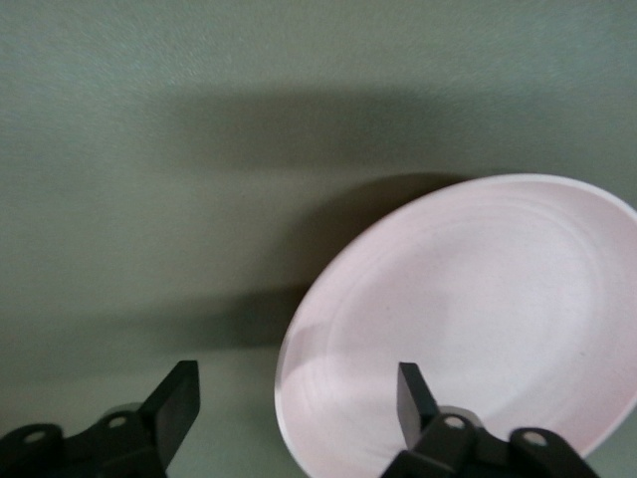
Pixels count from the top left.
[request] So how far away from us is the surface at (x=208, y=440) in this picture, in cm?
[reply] The camera is 20.0 cm from the surface at (x=208, y=440).
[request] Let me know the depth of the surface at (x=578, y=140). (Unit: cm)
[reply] Somewhere near 18.0 cm.
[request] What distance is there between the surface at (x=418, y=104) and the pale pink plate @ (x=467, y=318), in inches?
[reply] About 4.2 in apart.
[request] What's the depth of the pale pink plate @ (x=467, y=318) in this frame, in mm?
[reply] 196 mm.
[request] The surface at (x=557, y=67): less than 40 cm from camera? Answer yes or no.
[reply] yes
